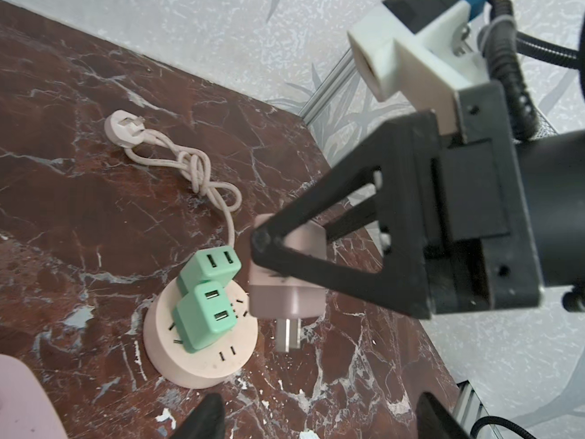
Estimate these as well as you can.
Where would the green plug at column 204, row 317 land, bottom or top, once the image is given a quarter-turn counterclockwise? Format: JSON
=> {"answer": "bottom"}
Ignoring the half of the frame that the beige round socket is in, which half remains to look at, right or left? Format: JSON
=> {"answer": "right"}
